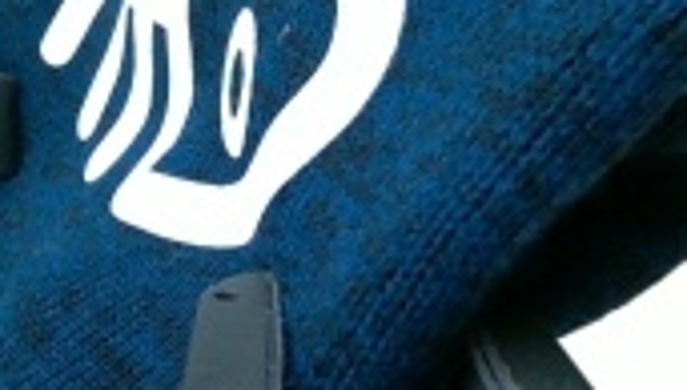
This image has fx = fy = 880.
**How far back from the lens is point (451, 319), in millimeters? Format: JSON**
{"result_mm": 83}

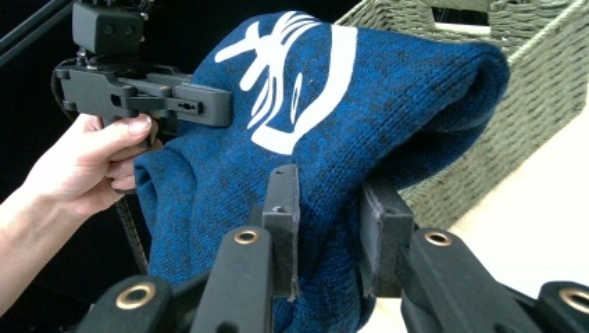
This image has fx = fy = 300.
**How far back from the lens is point (428, 107), in millimeters? Format: JSON**
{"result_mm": 73}

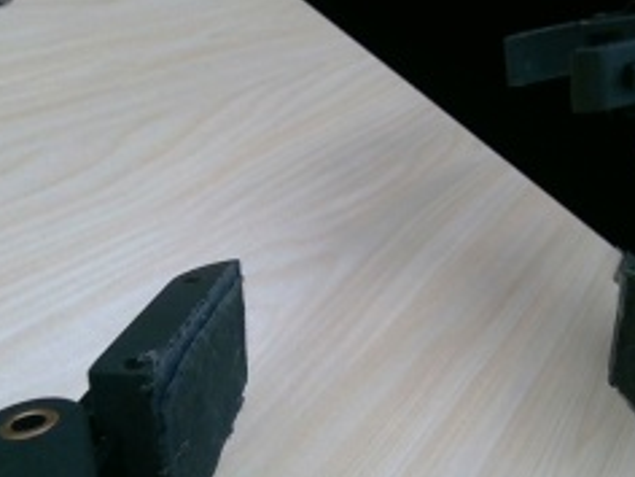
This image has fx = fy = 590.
**How far back from the lens is point (291, 90), in millimeters? Format: JSON**
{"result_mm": 436}

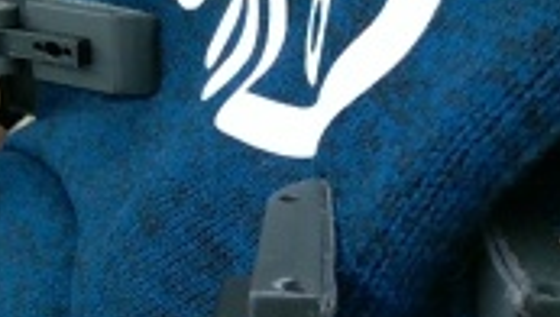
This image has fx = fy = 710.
**How far back from the lens is point (412, 215), in millimeters? Format: JSON**
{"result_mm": 79}

